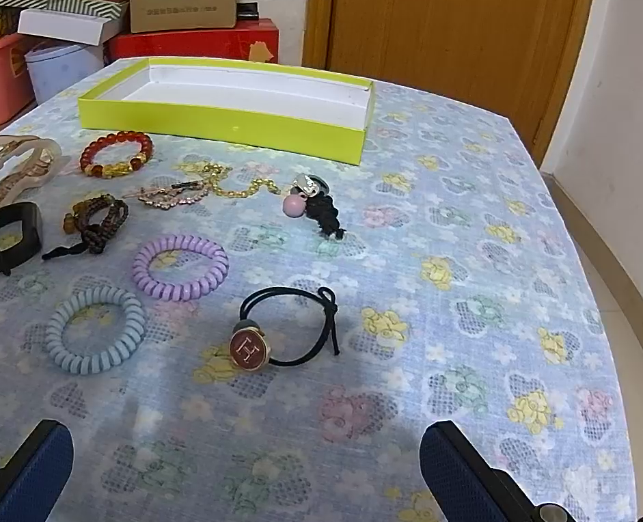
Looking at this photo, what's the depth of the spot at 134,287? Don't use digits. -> Nine inches.
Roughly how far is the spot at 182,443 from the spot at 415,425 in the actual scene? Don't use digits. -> Four inches.
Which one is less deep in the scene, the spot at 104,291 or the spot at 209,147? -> The spot at 104,291.
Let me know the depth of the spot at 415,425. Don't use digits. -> Seven inches.
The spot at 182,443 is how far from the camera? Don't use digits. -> Six inches.
